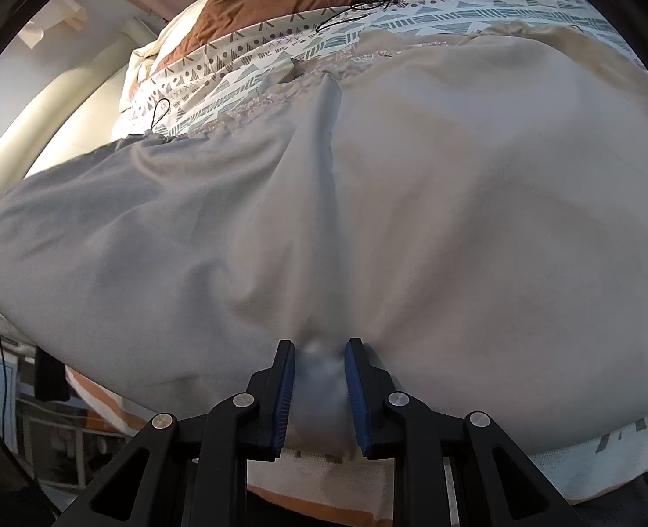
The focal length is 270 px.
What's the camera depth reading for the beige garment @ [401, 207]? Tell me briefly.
The camera depth at the beige garment @ [401, 207] is 12.1 centimetres.

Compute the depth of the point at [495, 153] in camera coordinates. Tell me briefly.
The depth of the point at [495, 153] is 10.4 centimetres.

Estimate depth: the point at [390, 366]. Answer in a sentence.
In camera coordinates, the point at [390, 366] has a depth of 9.8 centimetres.

